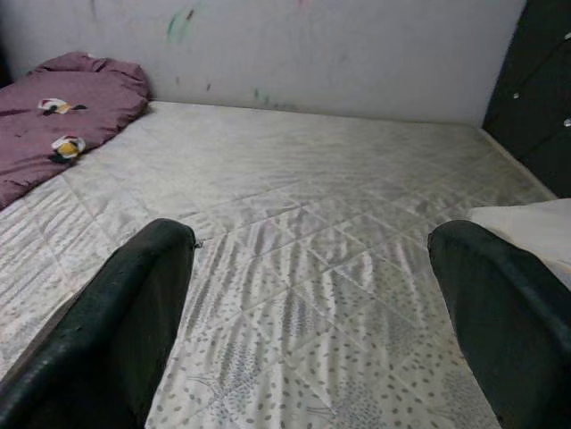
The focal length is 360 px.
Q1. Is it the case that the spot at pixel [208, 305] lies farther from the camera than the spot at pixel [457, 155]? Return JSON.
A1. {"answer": false}

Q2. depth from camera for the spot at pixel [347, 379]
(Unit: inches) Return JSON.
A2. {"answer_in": 18.6}

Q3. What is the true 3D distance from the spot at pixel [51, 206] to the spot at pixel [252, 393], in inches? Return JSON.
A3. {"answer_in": 23.9}

